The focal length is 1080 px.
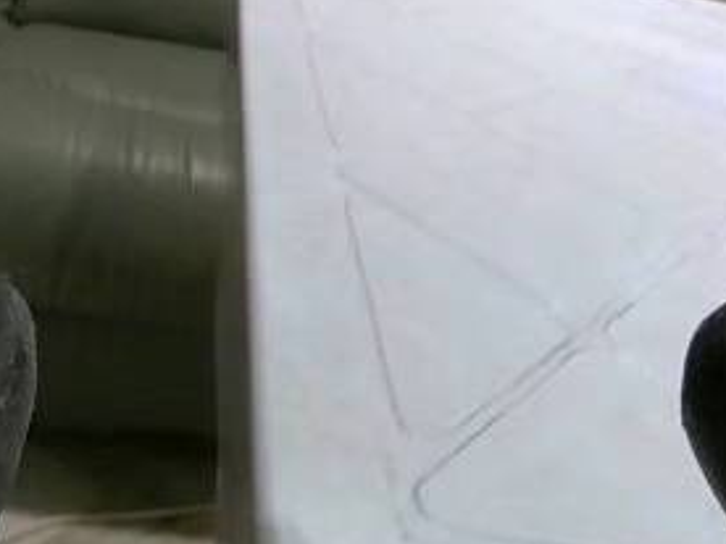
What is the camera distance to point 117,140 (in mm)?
996

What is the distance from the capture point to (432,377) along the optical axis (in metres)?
0.27

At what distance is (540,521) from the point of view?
227mm

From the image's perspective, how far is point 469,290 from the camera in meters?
0.31

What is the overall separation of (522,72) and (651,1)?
0.32 meters

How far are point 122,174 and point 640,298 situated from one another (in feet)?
2.34

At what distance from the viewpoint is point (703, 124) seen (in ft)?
1.85

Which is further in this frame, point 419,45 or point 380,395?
point 419,45

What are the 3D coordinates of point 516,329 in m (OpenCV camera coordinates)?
(0.042, 0.016, 0.300)

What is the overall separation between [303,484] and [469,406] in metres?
0.06

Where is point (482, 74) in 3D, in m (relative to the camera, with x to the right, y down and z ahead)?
(0.060, -0.098, 0.537)

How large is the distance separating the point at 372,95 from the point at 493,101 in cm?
7.0

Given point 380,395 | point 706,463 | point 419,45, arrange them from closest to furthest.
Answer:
point 706,463 → point 380,395 → point 419,45

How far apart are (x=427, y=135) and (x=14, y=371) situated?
13.79 inches

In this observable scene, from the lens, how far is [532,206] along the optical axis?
0.39 meters

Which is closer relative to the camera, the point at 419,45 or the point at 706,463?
the point at 706,463

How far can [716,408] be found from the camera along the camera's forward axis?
0.10 m

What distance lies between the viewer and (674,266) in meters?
0.38

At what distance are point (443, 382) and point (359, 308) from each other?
0.03m

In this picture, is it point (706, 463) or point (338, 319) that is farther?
point (338, 319)

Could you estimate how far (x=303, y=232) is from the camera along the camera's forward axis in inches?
12.47

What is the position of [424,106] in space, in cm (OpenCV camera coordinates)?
(2.7, -7.2, 46.7)

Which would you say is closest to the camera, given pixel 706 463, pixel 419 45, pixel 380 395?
pixel 706 463
